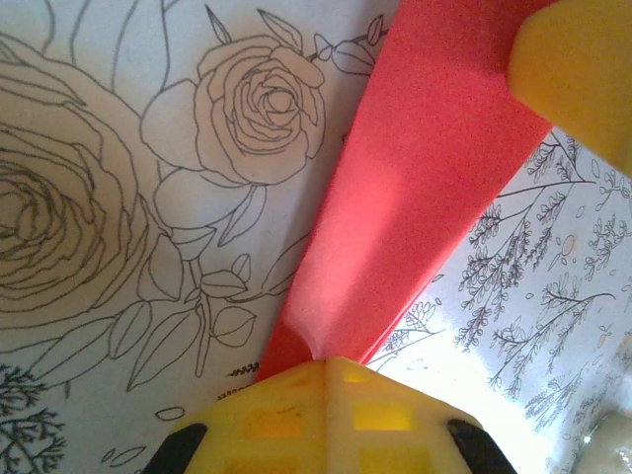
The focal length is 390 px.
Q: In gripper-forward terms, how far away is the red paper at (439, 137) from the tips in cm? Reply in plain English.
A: Something like 2.0 cm.
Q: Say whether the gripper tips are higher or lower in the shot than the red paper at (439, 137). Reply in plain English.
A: In the shot, the gripper tips appear lower than the red paper at (439, 137).
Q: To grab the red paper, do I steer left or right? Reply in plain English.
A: It's right for the red paper.
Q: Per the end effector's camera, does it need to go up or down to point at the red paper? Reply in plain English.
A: Looks like up.
